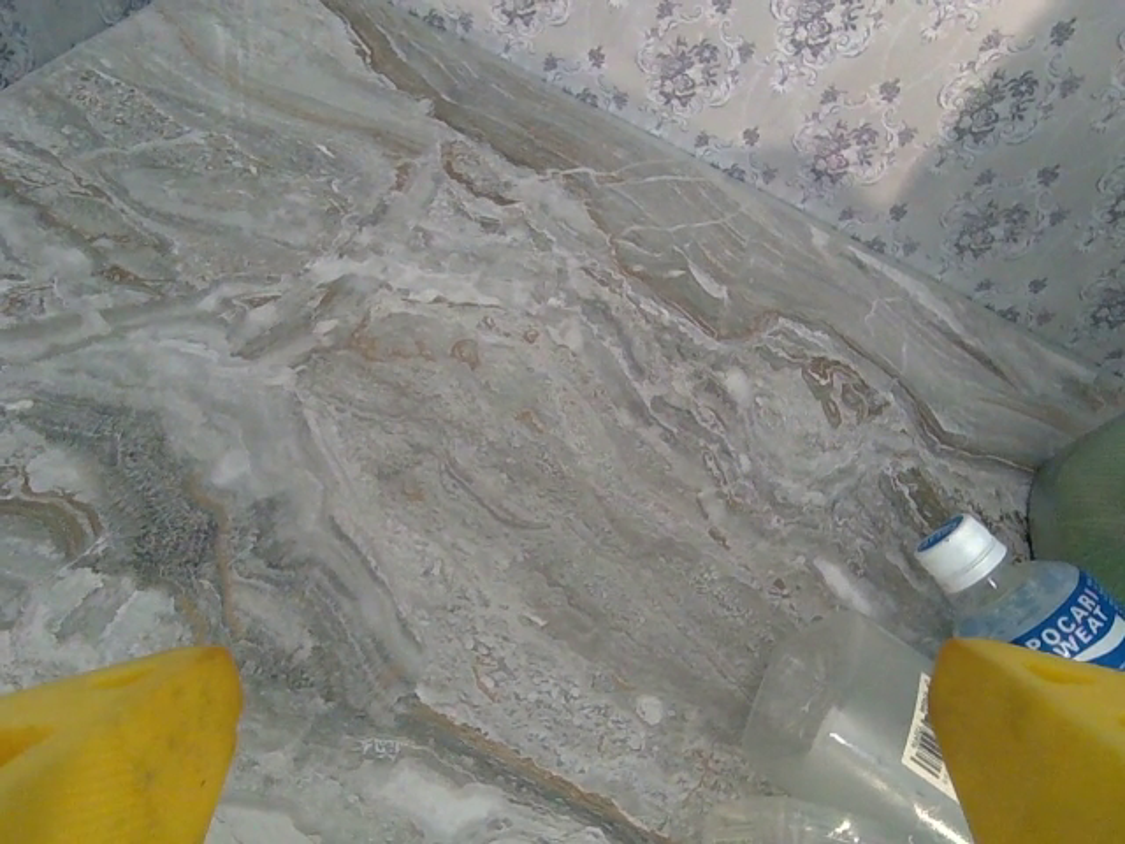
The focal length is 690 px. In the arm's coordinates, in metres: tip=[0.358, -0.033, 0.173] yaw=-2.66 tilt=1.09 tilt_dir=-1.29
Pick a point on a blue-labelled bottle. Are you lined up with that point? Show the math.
Blue-labelled bottle: pixel (1037, 605)
Spot straight below the gripper: (407, 806)
Gap right in the picture ~ 0.229 m
Gap up in the picture ~ 0.072 m
Picture right, in the arm's axes = (cos(yaw), sin(yaw)) = (cos(-2.66), sin(-2.66)) = (-0.886, -0.463)
Picture up, in the arm's axes = (-sin(yaw), cos(yaw)) = (0.463, -0.886)
Move = gap right * picture right + gap up * picture up = 0.229 * (-0.886, -0.463) + 0.072 * (0.463, -0.886) = (-0.170, -0.170) m
New position = tip + move = (0.358, -0.033) + (-0.170, -0.170) = (0.188, -0.203) m
Distance to move = sqrt((-0.170)**2 + (-0.170)**2) = 0.240 m
Lined up (within 0.02 m)? 0.240 >= 0.02, so no
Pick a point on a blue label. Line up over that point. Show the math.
Blue label: pixel (1083, 632)
Spot straight below the gripper: (407, 806)
Gap right in the picture ~ 0.238 m
Gap up in the picture ~ 0.061 m
Picture right, in the arm's axes = (cos(yaw), sin(yaw)) = (cos(-2.66), sin(-2.66)) = (-0.886, -0.463)
Picture up, in the arm's axes = (-sin(yaw), cos(yaw)) = (0.463, -0.886)
Move = gap right * picture right + gap up * picture up = 0.238 * (-0.886, -0.463) + 0.061 * (0.463, -0.886) = (-0.183, -0.164) m
New position = tip + move = (0.358, -0.033) + (-0.183, -0.164) = (0.175, -0.197) m
Distance to move = sqrt((-0.183)**2 + (-0.164)**2) = 0.246 m
Lined up already (within 0.02 m)? 0.246 >= 0.02, so no
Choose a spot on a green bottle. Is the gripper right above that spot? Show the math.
Green bottle: pixel (1076, 517)
Spot straight below the gripper: (407, 806)
Gap right in the picture ~ 0.308 m
Gap up in the picture ~ 0.134 m
Picture right, in the arm's axes = (cos(yaw), sin(yaw)) = (cos(-2.66), sin(-2.66)) = (-0.886, -0.463)
Picture up, in the arm's axes = (-sin(yaw), cos(yaw)) = (0.463, -0.886)
Move = gap right * picture right + gap up * picture up = 0.308 * (-0.886, -0.463) + 0.134 * (0.463, -0.886) = (-0.211, -0.261) m
New position = tip + move = (0.358, -0.033) + (-0.211, -0.261) = (0.147, -0.294) m
Distance to move = sqrt((-0.211)**2 + (-0.261)**2) = 0.336 m
Lined up (within 0.02 m)? 0.336 >= 0.02, so no
